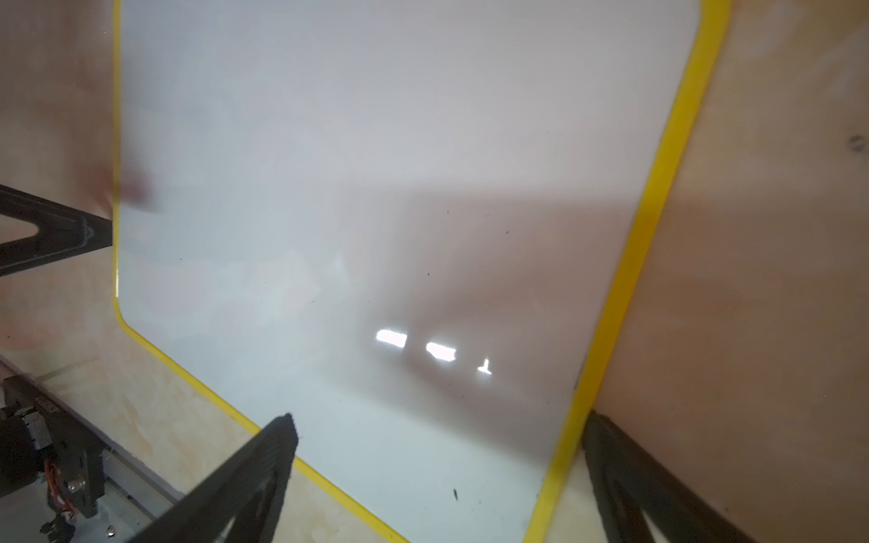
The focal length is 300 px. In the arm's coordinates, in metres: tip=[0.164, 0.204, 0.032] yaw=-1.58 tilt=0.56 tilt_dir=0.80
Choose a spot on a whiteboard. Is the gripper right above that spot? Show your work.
Whiteboard: at (393, 163)
Going straight down, the gripper lands at: (464, 398)
Error right in the picture ≈ -0.029 m
Error up in the picture ≈ 0.086 m
Picture right, in the arm's axes = (cos(yaw), sin(yaw)) = (cos(-1.58), sin(-1.58)) = (-0.009, -1.000)
Picture up, in the arm's axes = (-sin(yaw), cos(yaw)) = (1.000, -0.009)
Move = error right · picture right + error up · picture up = -0.029 · (-0.009, -1.000) + 0.086 · (1.000, -0.009) = (0.086, 0.028) m
Goal = tip + move = (0.164, 0.204) + (0.086, 0.028) = (0.250, 0.232) m
Length of the move = √(0.086² + 0.028²) = 0.090 m
Lined up (within 0.02 m)? 0.090 ≥ 0.02, so no
